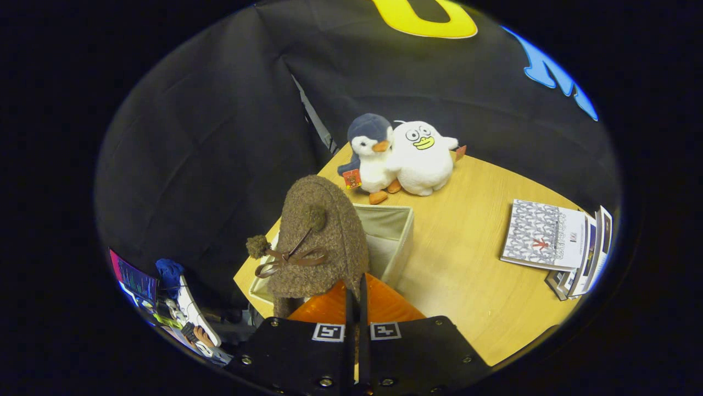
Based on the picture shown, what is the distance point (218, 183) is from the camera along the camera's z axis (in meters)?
0.652

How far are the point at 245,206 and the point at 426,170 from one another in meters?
0.855

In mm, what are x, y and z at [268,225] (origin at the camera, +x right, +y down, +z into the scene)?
(-512, 138, 958)

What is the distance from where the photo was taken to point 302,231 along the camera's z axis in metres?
0.151

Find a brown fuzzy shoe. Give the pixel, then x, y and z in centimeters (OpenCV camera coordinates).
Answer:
(321, 242), at (-2.8, 3.5, 14.2)

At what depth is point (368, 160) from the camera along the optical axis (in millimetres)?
399

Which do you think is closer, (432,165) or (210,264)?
(432,165)

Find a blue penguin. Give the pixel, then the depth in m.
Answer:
[369, 151], 0.368 m

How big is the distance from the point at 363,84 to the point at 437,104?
28.9 cm

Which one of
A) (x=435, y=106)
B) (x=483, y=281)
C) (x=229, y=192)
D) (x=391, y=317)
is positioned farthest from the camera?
(x=229, y=192)

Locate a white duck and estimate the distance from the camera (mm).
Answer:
(423, 157), 363 mm

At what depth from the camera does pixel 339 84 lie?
0.582 metres

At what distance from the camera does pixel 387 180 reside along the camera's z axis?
0.436m

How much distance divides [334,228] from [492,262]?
1.251ft

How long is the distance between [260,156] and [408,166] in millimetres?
696

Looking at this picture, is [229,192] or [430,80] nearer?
[430,80]

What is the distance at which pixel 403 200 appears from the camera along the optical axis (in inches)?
18.55

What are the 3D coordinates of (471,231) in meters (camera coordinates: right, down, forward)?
(0.273, 0.071, 0.363)

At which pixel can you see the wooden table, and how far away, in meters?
(467, 258), 0.333 meters

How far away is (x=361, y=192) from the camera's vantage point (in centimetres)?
52.8

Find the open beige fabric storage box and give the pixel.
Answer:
(392, 236)

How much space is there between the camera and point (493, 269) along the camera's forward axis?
29.2 cm
